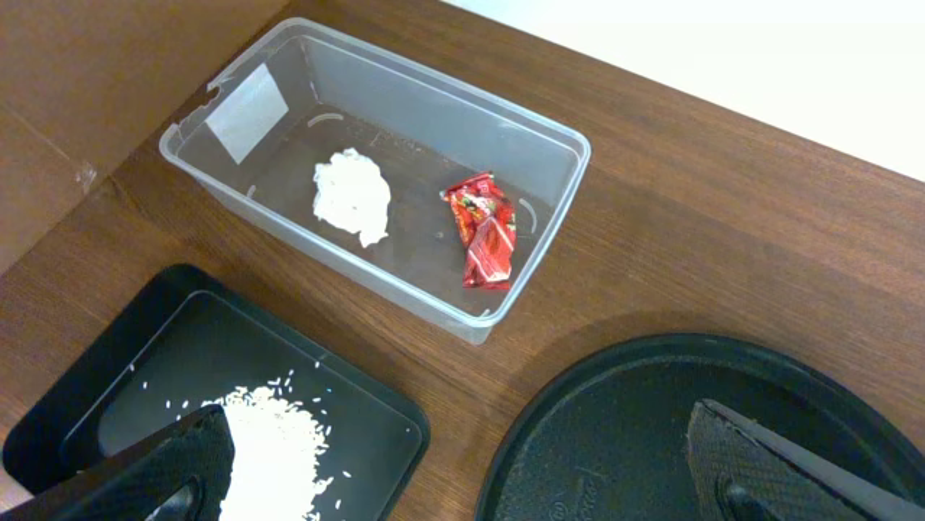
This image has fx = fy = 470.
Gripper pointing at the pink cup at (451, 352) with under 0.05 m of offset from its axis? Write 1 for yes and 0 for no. This photo doesn't show any pink cup.
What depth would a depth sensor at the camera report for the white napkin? Approximately 0.432 m
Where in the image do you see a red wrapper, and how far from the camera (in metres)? (484, 230), 0.417 m
